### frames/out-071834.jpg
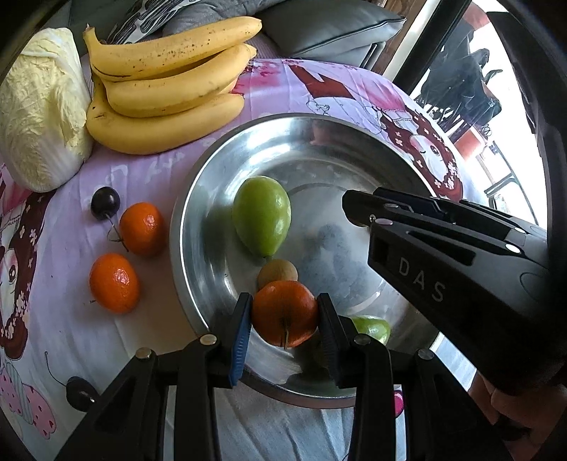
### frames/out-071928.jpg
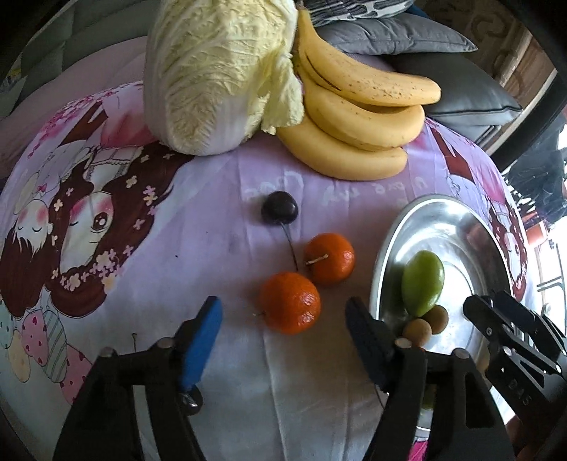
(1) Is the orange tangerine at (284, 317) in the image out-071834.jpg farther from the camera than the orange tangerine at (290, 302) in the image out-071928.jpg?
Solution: No.
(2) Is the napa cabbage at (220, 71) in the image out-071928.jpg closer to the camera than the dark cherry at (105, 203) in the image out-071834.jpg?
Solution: Yes.
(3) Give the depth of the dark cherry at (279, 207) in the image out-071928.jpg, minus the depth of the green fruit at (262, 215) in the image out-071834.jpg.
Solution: 26 millimeters.
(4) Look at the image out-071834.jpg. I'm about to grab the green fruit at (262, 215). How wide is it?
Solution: 39 millimeters.
